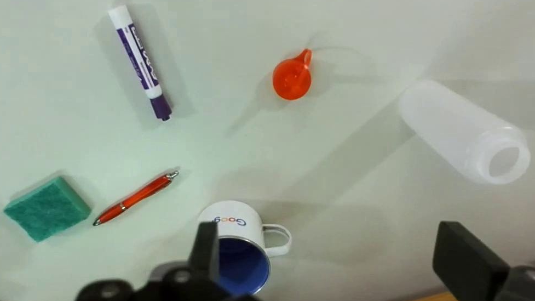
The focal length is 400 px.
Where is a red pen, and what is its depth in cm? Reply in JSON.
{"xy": [136, 198], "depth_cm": 49.5}
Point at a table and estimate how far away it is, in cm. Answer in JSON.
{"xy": [60, 75], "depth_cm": 42.9}
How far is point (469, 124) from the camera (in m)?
0.340
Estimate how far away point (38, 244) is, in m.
0.537
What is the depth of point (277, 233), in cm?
54.3
